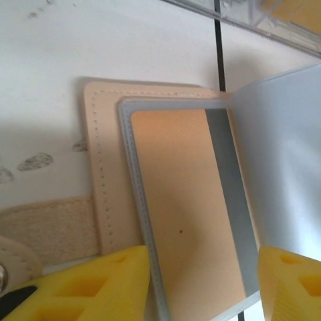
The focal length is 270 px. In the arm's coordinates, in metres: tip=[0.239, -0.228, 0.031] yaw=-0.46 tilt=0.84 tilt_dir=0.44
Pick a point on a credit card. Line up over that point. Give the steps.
Credit card: at (181, 221)
Where the gripper would land: (180, 251)
Gap right in the picture ≈ 0.000 m
Gap up in the picture ≈ 0.011 m
Picture right, in the arm's axes = (cos(yaw), sin(yaw)) = (cos(-0.46), sin(-0.46)) = (0.896, -0.444)
Picture up, in the arm's axes = (-sin(yaw), cos(yaw)) = (0.444, 0.896)
Move = gap right × picture right + gap up × picture up = 0.000 × (0.896, -0.444) + 0.011 × (0.444, 0.896) = (0.005, 0.010) m
New position = tip + move = (0.239, -0.228) + (0.005, 0.010) = (0.244, -0.218) m
Distance to move = √(0.005² + 0.010²) = 0.011 m
Already lined up (within 0.02 m)? 0.011 < 0.02, so yes
